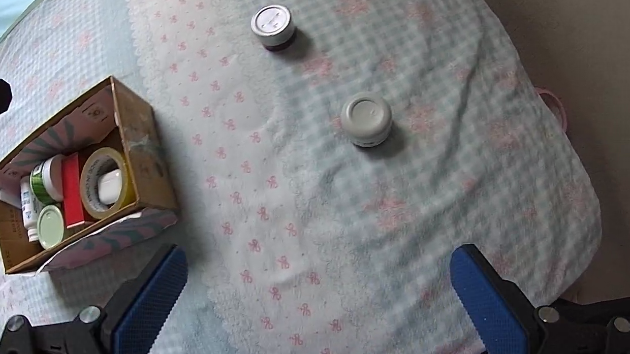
### If this photo were rotated 90 degrees clockwise, would the red box at (73,190) end up nearer the bottom or top?
Top.

### Would you need to subtract from the white earbud case at (108,183)'s x-coordinate to reach the centre's x?
No.

### Which has less clearance from the photo's bottom edge, the small white jar at (366,120) or the silver-lidded jar at (273,28)?
The small white jar.

